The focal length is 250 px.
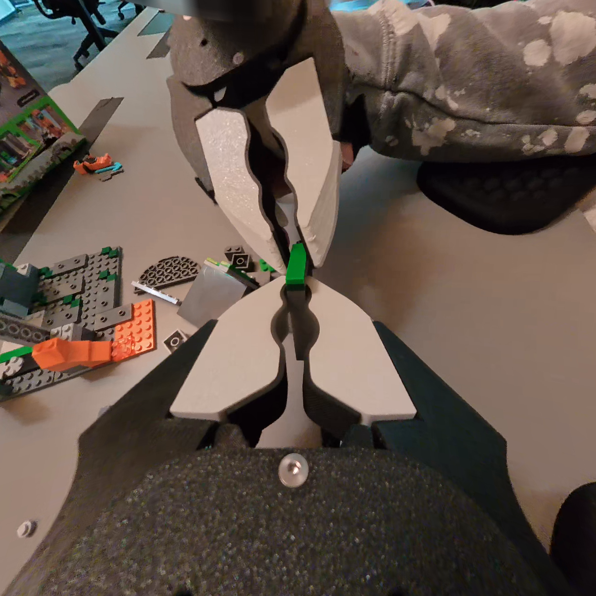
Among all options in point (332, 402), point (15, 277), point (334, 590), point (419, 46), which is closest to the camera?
point (334, 590)

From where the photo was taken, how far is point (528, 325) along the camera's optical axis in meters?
0.18

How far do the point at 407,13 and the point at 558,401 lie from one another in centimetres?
28.7

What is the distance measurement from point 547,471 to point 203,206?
13.73 inches

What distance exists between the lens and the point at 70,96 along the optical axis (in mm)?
476

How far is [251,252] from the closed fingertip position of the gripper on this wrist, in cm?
11.5

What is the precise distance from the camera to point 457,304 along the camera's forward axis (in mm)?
194

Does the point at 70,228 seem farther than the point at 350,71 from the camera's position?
Yes

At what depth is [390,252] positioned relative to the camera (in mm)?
224

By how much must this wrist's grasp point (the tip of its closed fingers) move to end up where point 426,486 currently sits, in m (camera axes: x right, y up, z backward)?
(0.025, -0.045, 0.096)

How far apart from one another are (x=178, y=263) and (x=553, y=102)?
0.34 meters

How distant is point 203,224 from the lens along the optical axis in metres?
0.27

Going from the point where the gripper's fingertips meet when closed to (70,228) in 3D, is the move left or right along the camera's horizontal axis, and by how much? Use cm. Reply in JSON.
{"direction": "left", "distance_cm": 26.1}

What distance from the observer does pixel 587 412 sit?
0.499 feet

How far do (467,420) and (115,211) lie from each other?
14.62 inches

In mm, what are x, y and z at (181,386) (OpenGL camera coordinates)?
(-32, -25, -69)

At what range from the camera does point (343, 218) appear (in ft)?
0.82

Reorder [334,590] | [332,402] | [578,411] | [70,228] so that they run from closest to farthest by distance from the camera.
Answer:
[334,590] < [332,402] < [578,411] < [70,228]

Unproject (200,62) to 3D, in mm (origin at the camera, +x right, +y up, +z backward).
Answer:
(-48, 117, -124)

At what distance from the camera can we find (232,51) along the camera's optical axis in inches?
4.70

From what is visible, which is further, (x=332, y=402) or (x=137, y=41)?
(x=137, y=41)

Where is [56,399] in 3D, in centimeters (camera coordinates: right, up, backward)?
(-18.8, -7.8, -19.4)

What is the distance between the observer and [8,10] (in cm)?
368.8

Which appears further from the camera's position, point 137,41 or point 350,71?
point 137,41

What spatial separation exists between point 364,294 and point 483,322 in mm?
87

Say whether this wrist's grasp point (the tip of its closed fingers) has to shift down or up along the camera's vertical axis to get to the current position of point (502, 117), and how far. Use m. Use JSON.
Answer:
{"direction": "up", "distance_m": 0.139}

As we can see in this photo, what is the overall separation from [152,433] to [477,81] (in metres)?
0.30
